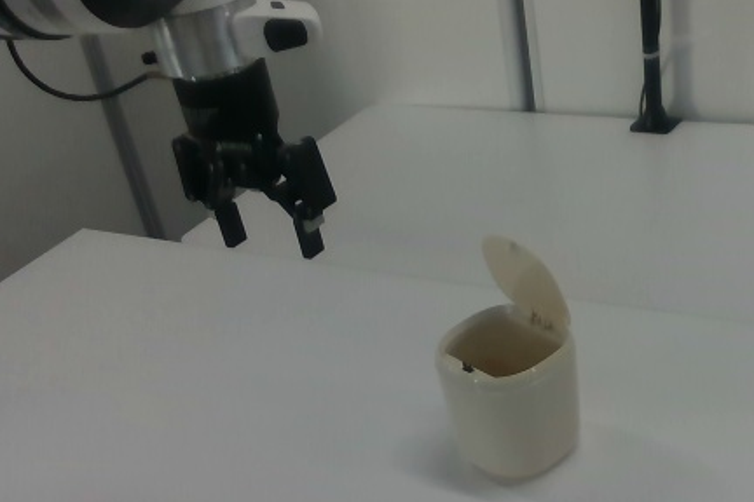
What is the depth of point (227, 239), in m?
0.948
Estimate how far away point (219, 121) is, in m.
0.838
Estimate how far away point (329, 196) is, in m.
0.879
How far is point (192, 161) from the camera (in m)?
0.914
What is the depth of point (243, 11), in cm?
80.7
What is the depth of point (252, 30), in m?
0.812
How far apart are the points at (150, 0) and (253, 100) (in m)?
0.135
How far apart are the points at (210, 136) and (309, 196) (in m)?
0.090
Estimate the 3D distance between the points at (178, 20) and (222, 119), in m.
0.082
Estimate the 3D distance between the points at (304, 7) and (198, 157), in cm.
16.8
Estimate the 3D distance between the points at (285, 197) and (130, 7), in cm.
20.7
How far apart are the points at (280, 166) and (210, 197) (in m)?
0.084
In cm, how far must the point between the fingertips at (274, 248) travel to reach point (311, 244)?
5.5
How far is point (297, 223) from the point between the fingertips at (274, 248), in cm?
6.0
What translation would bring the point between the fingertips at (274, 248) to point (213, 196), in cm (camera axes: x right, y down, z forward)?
-5.0, -4.4, -1.5
